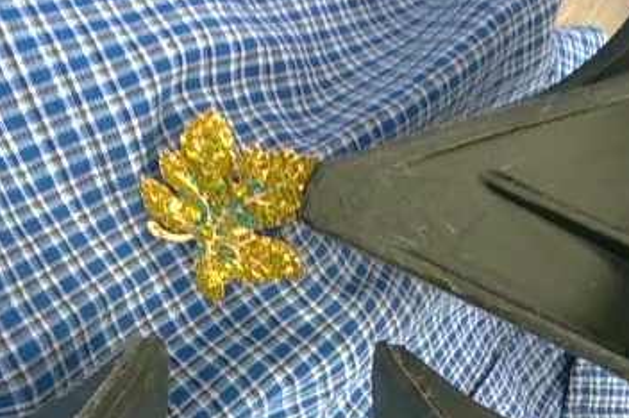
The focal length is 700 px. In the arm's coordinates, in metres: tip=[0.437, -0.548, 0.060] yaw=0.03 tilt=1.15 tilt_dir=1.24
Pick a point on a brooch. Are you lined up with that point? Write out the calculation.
Brooch: pixel (220, 193)
Going straight down, the gripper lands at: (196, 357)
Error right in the picture: about -0.002 m
Error up in the picture: about 0.039 m
Picture right, in the arm's axes = (cos(yaw), sin(yaw)) = (cos(0.03), sin(0.03)) = (1.000, 0.030)
Picture up, in the arm's axes = (-sin(yaw), cos(yaw)) = (-0.030, 1.000)
Move = error right * picture right + error up * picture up = -0.002 * (1.000, 0.030) + 0.039 * (-0.030, 1.000) = (-0.003, 0.039) m
Goal = tip + move = (0.437, -0.548) + (-0.003, 0.039) = (0.434, -0.509) m
Length of the move = sqrt((-0.003)^2 + 0.039^2) = 0.039 m
Lined up (within 0.02 m)? 0.039 >= 0.02, so no
